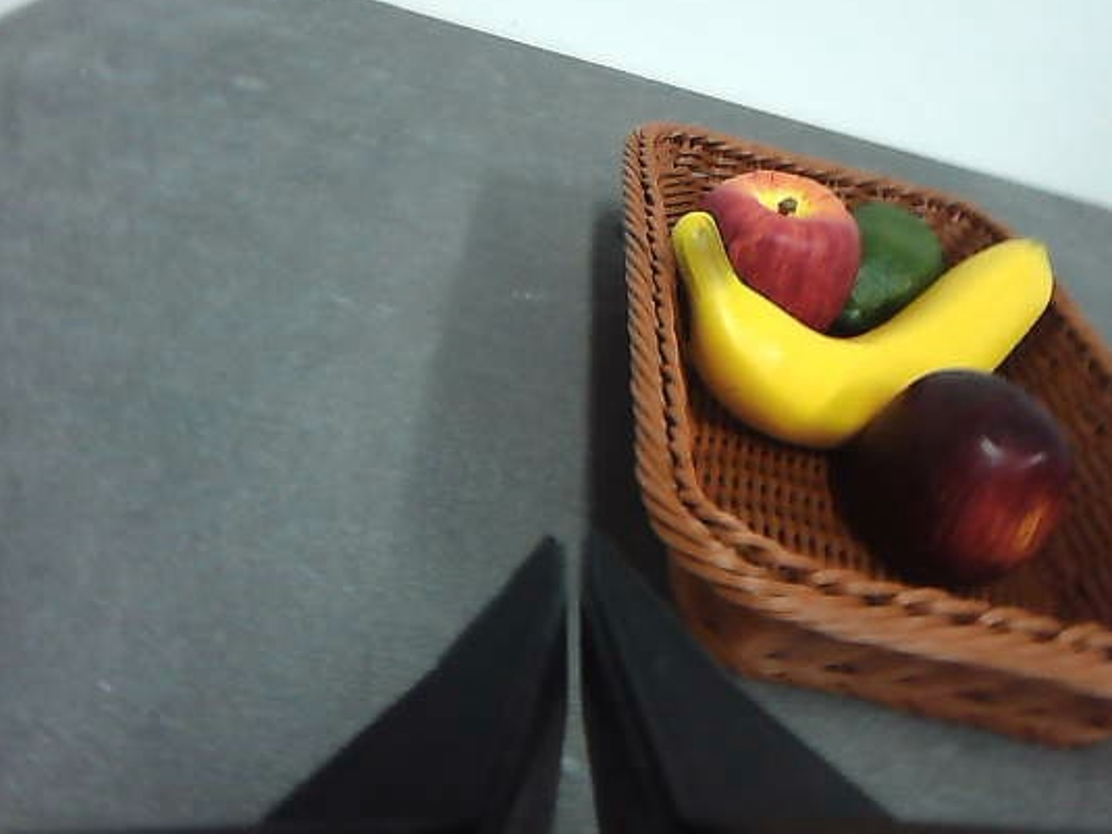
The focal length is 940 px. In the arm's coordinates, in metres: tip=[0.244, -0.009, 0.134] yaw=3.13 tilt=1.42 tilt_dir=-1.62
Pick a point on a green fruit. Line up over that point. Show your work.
Green fruit: pixel (896, 261)
Going straight down, the gripper lands: below the picture
Error right in the picture ≈ 0.150 m
Error up in the picture ≈ 0.270 m
Picture right, in the arm's axes = (cos(yaw), sin(yaw)) = (cos(3.13), sin(3.13)) = (-1.000, 0.012)
Picture up, in the arm's axes = (-sin(yaw), cos(yaw)) = (-0.012, -1.000)
Move = error right × picture right + error up × picture up = 0.150 × (-1.000, 0.012) + 0.270 × (-0.012, -1.000) = (-0.153, -0.268) m
New position = tip + move = (0.244, -0.009) + (-0.153, -0.268) = (0.091, -0.277) m
Distance to move = √((-0.153)² + (-0.268)²) = 0.309 m
Lined up already (within 0.02 m)? 0.309 ≥ 0.02, so no
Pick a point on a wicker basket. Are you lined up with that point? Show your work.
Wicker basket: pixel (871, 639)
Going straight down, the gripper lands: below the picture
Error right in the picture ≈ 0.085 m
Error up in the picture ≈ 0.061 m
Picture right, in the arm's axes = (cos(yaw), sin(yaw)) = (cos(3.13), sin(3.13)) = (-1.000, 0.012)
Picture up, in the arm's axes = (-sin(yaw), cos(yaw)) = (-0.012, -1.000)
Move = error right × picture right + error up × picture up = 0.085 × (-1.000, 0.012) + 0.061 × (-0.012, -1.000) = (-0.086, -0.060) m
New position = tip + move = (0.244, -0.009) + (-0.086, -0.060) = (0.158, -0.069) m
Distance to move = √((-0.086)² + (-0.060)²) = 0.105 m
Lined up (within 0.02 m)? 0.105 ≥ 0.02, so no
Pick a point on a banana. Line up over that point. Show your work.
Banana: pixel (832, 356)
Going straight down, the gripper lands: below the picture
Error right in the picture ≈ 0.105 m
Error up in the picture ≈ 0.186 m
Picture right, in the arm's axes = (cos(yaw), sin(yaw)) = (cos(3.13), sin(3.13)) = (-1.000, 0.012)
Picture up, in the arm's axes = (-sin(yaw), cos(yaw)) = (-0.012, -1.000)
Move = error right × picture right + error up × picture up = 0.105 × (-1.000, 0.012) + 0.186 × (-0.012, -1.000) = (-0.107, -0.185) m
New position = tip + move = (0.244, -0.009) + (-0.107, -0.185) = (0.137, -0.194) m
Distance to move = √((-0.107)² + (-0.185)²) = 0.214 m
Lined up already (within 0.02 m)? 0.214 ≥ 0.02, so no
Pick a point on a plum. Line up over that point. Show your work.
Plum: pixel (961, 471)
Going straight down, the gripper lands: below the picture
Error right in the picture ≈ 0.131 m
Error up in the picture ≈ 0.133 m
Picture right, in the arm's axes = (cos(yaw), sin(yaw)) = (cos(3.13), sin(3.13)) = (-1.000, 0.012)
Picture up, in the arm's axes = (-sin(yaw), cos(yaw)) = (-0.012, -1.000)
Move = error right × picture right + error up × picture up = 0.131 × (-1.000, 0.012) + 0.133 × (-0.012, -1.000) = (-0.133, -0.131) m
New position = tip + move = (0.244, -0.009) + (-0.133, -0.131) = (0.111, -0.140) m
Distance to move = √((-0.133)² + (-0.131)²) = 0.187 m
Lined up already (within 0.02 m)? 0.187 ≥ 0.02, so no
